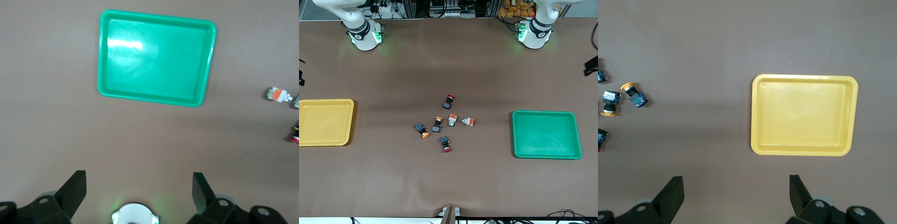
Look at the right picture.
Verify: width of the yellow tray at (804, 114) > 20 inches? (Y/N)
N.

